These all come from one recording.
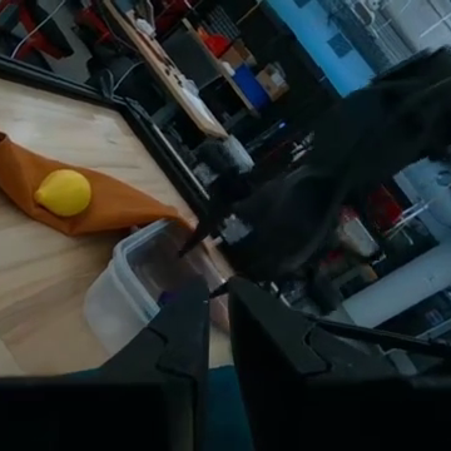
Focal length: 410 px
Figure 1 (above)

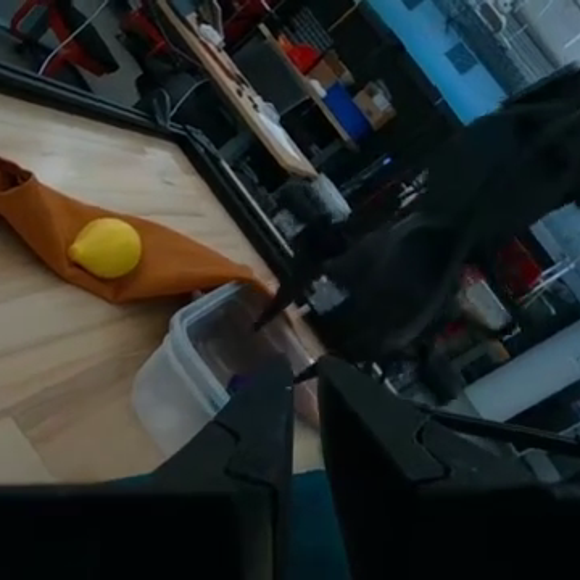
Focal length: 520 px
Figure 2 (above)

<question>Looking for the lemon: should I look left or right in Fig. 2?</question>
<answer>left</answer>
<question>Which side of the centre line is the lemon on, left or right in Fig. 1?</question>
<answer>left</answer>
